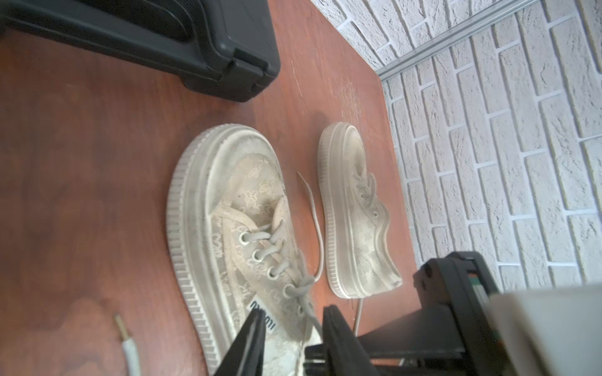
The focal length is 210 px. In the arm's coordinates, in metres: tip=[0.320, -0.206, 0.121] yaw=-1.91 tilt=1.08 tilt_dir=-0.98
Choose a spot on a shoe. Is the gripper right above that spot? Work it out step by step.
Shoe: pixel (362, 273)
Where the gripper would land: (219, 299)
Error right in the image ≈ 0.189 m
Error up in the image ≈ 0.012 m
Image right, in the arm's axes = (cos(yaw), sin(yaw)) = (cos(-1.91), sin(-1.91)) = (-0.333, -0.943)
Image up, in the arm's axes = (-sin(yaw), cos(yaw)) = (0.943, -0.333)
Move = error right * image right + error up * image up = 0.189 * (-0.333, -0.943) + 0.012 * (0.943, -0.333) = (-0.052, -0.182) m
Target = tip + move = (0.320, -0.206) + (-0.052, -0.182) = (0.268, -0.388) m
Length of the move = sqrt((-0.052)^2 + (-0.182)^2) = 0.189 m
Lined up (within 0.02 m)? 0.189 >= 0.02, so no
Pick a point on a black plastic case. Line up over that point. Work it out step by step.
Black plastic case: pixel (208, 41)
Where the gripper would land: (219, 299)
Error right in the image ≈ -0.039 m
Error up in the image ≈ 0.161 m
Image right, in the arm's axes = (cos(yaw), sin(yaw)) = (cos(-1.91), sin(-1.91)) = (-0.333, -0.943)
Image up, in the arm's axes = (-sin(yaw), cos(yaw)) = (0.943, -0.333)
Move = error right * image right + error up * image up = -0.039 * (-0.333, -0.943) + 0.161 * (0.943, -0.333) = (0.165, -0.017) m
Target = tip + move = (0.320, -0.206) + (0.165, -0.017) = (0.485, -0.223) m
Length of the move = sqrt(0.165^2 + (-0.017)^2) = 0.166 m
Lined up to begin with (within 0.02 m)? 0.166 >= 0.02, so no
